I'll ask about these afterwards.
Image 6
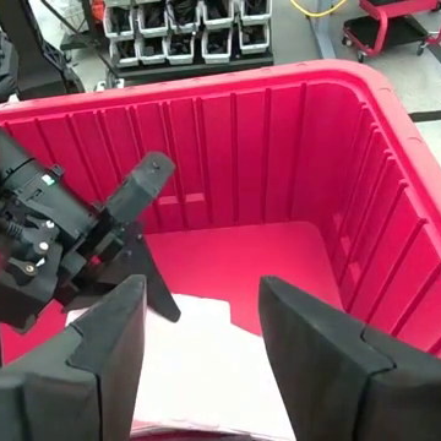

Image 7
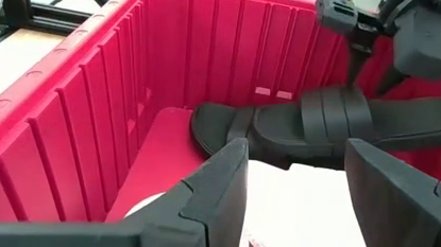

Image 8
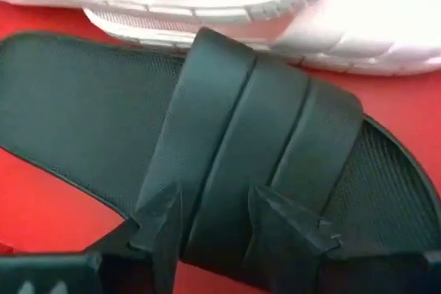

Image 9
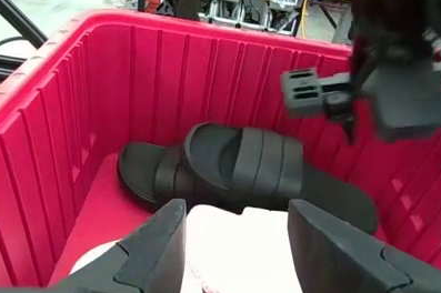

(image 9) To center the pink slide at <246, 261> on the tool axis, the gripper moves 2.7 cm right and 13.9 cm down.
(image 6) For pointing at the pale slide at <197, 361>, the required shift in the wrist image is down.
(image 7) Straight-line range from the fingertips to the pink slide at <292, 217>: 21.8 cm.
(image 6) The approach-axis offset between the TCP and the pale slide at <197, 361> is 17.1 cm.
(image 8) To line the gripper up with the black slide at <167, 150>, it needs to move 1.8 cm left.
